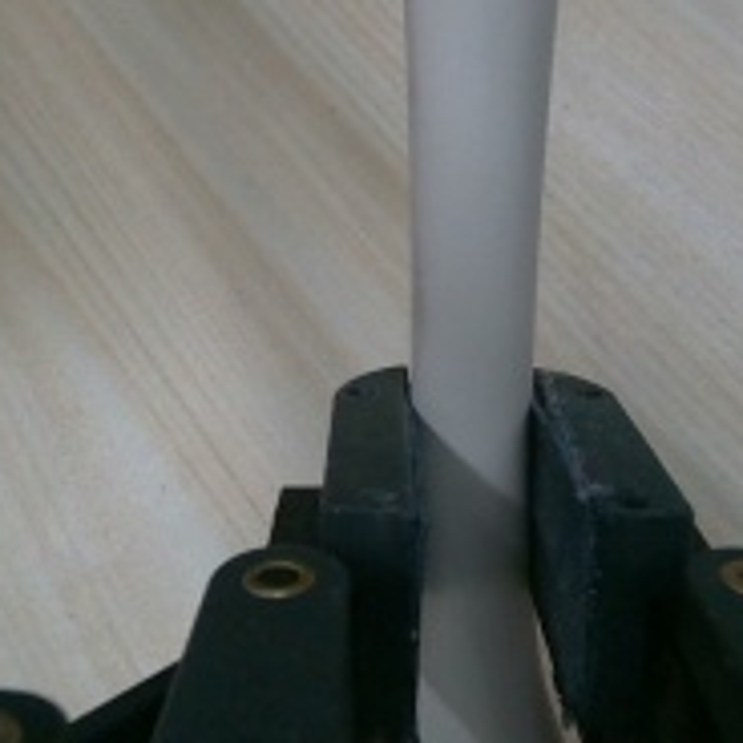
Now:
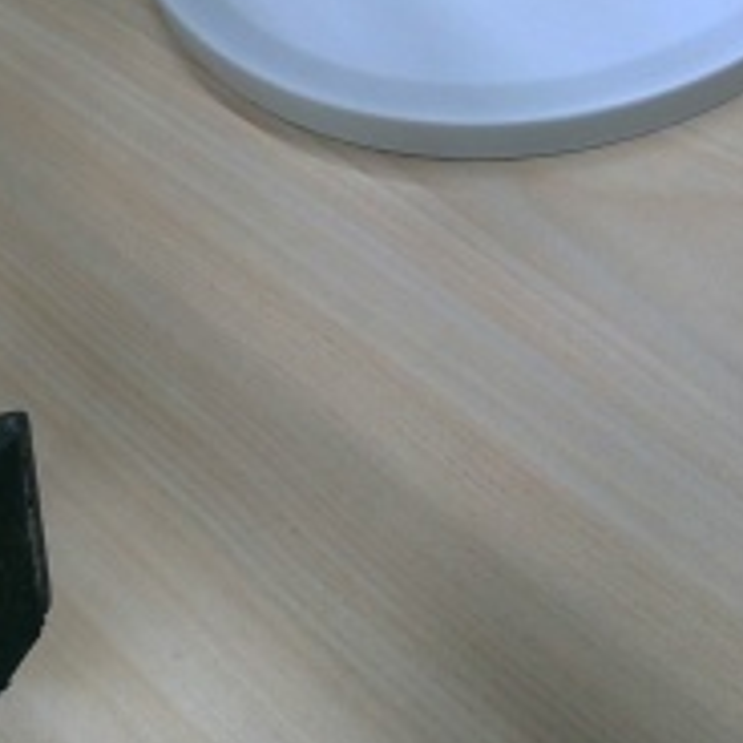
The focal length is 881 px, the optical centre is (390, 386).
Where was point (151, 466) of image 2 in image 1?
out of view
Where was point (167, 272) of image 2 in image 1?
out of view
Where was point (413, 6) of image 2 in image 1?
out of view
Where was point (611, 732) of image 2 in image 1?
out of view
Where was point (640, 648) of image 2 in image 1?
out of view
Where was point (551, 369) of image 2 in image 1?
out of view
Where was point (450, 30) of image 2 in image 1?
out of view
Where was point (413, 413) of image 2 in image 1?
out of view
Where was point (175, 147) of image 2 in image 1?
out of view
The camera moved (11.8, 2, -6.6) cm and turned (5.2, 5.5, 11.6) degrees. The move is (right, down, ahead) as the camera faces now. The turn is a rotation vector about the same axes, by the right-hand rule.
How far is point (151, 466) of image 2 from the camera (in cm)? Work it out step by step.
Same point in image 1: out of view, so can't triangulate
Estimated depth ≈ 18.9 cm
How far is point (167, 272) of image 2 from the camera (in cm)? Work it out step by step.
Same point in image 1: out of view, so can't triangulate
Estimated depth ≈ 20.7 cm
